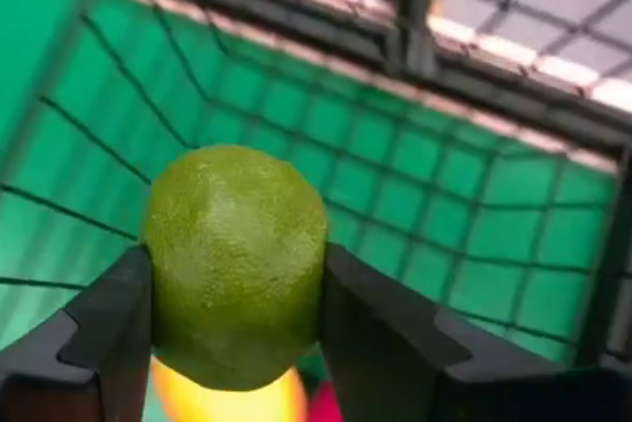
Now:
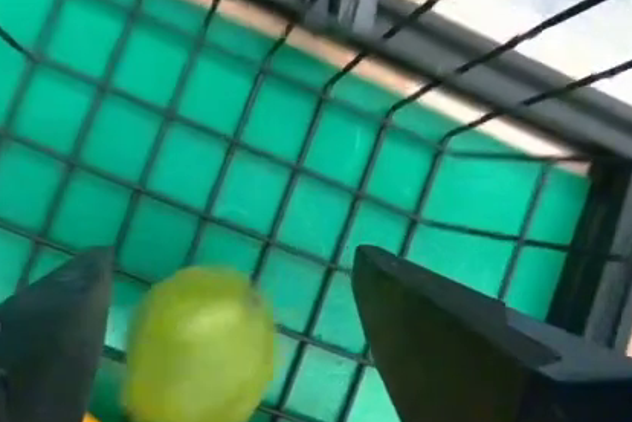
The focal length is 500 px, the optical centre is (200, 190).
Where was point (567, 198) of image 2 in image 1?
[598, 189]
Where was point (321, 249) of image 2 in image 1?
[404, 224]
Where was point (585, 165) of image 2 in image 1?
[612, 165]
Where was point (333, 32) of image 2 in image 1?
[405, 76]
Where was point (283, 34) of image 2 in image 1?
[370, 79]
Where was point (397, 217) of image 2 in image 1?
[462, 203]
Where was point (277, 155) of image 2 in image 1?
[369, 158]
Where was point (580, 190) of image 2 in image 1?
[610, 184]
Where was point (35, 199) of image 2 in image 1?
hidden
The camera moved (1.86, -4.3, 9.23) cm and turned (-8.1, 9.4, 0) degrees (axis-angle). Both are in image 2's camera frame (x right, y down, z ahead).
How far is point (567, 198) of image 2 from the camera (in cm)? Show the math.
Match in image 1: (598, 189)
Lens distortion: too large to triangulate
Depth ≈ 20.1 cm
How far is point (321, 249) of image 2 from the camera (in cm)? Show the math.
Match in image 1: (404, 224)
Lens distortion: small
Without the rotation = (404, 224) rotated by (8.1, -9.4, 0) degrees = (314, 153)
Shift in y = 153 - 249 = -96 px
Pixels from centre = 153 - 190 = -37 px
Depth = (focal length · move down - pixels from centre · move ahead) / shift = (500 · (-4.3) - (-37) · 9.23) / (-96) = (-2150 - (-341.51)) / (-96) = -1808.49 / (-96) = 18.8 cm
